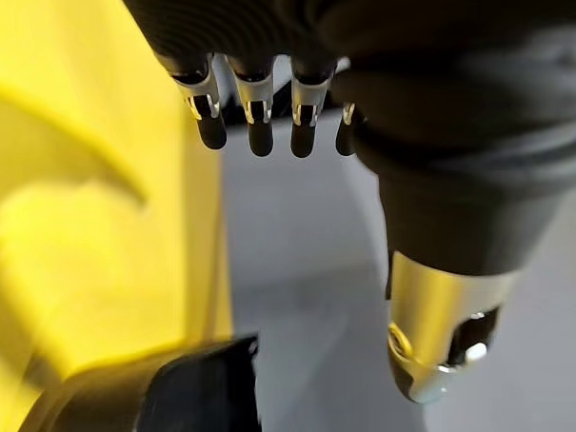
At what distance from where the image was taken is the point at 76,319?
14.9 cm

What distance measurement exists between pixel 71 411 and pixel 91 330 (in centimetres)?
8.0

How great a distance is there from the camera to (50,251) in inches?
5.62

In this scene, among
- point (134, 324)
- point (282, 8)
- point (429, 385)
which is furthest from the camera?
point (134, 324)

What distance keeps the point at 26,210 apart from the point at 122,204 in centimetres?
6.7

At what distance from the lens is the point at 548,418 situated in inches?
19.96

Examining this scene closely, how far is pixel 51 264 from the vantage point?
5.57 inches

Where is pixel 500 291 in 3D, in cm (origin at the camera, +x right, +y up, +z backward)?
(5.0, -1.8, -6.5)

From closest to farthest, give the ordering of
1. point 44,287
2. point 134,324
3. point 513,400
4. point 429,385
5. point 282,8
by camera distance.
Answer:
point 282,8 < point 429,385 < point 44,287 < point 134,324 < point 513,400

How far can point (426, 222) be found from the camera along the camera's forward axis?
5.9 cm

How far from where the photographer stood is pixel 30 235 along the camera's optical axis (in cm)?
13.4

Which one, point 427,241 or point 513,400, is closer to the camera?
point 427,241

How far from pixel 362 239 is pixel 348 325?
21.7cm

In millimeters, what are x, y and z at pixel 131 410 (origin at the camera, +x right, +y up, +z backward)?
(-44, -55, -81)

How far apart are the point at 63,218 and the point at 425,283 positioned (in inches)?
6.80

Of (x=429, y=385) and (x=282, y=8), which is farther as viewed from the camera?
(x=429, y=385)

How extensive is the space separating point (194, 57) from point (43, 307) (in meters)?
0.130

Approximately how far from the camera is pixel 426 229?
0.195ft

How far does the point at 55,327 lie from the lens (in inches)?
5.40

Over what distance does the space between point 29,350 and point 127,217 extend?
98 mm

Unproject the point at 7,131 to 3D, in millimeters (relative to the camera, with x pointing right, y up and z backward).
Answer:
(-124, 37, -131)

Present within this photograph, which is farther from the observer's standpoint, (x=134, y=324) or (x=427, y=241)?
(x=134, y=324)

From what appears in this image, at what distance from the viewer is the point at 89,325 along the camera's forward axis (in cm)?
15.7
